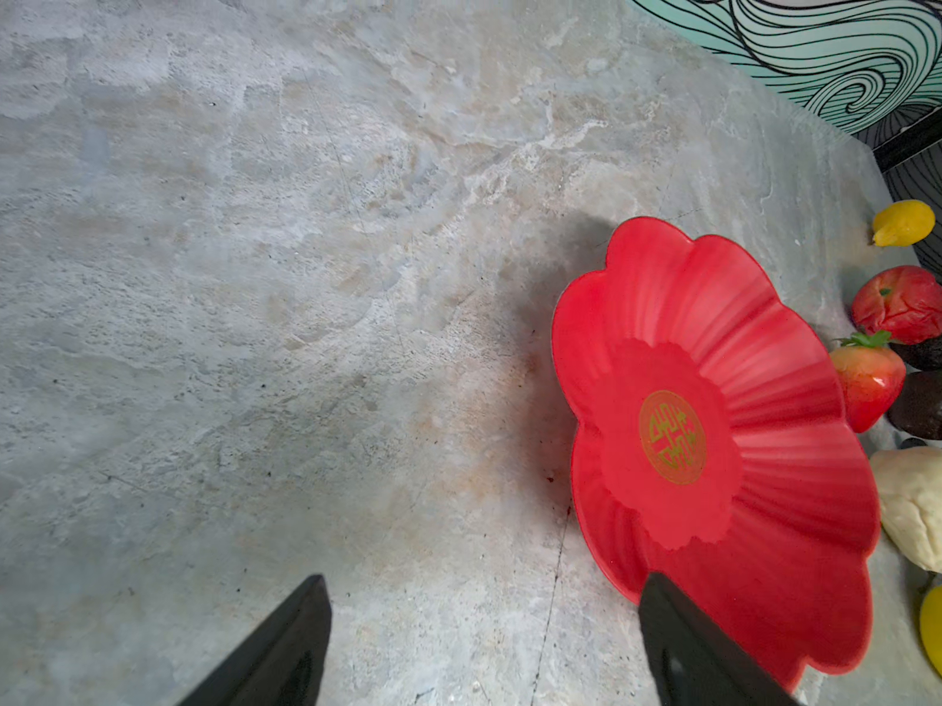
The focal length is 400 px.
Right or left: which direction should I push the red flower-shaped fruit bowl at (723, 481) to close its gap with the photo's centre line? -> left
Which way should the strawberry at (868, 366) slide to get closer to the centre of the photo, left or right? -> left
